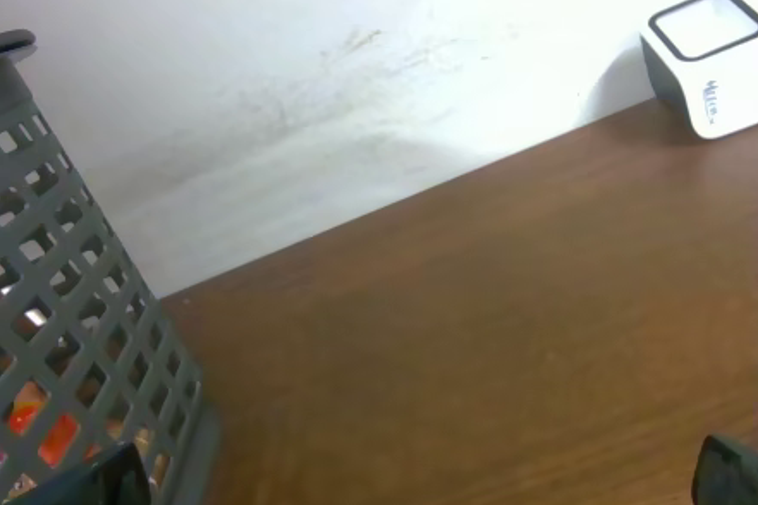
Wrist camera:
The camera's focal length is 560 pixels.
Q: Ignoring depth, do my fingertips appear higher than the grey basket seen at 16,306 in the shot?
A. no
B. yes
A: A
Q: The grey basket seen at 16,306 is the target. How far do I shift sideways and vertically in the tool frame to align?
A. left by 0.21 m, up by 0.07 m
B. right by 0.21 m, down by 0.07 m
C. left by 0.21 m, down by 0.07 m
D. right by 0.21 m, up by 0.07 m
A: C
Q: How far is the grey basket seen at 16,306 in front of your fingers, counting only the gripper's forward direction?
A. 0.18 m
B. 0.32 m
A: A
